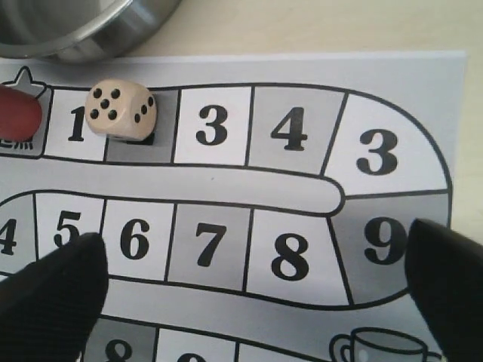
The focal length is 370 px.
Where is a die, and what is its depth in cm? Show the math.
Position in the image: (121, 111)
Endpoints: (115, 137), (126, 81)
Size in pixels = sqrt((126 - 115)^2 + (137 - 81)^2) = 57 px
Physical size ≈ 3.1 cm
Distance from the camera = focal length * physical size / size in pixels = 370 * 3.1 / 57 = 20.1 cm
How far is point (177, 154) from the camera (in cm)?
21.4
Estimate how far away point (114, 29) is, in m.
0.20
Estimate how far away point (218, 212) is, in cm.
20.2
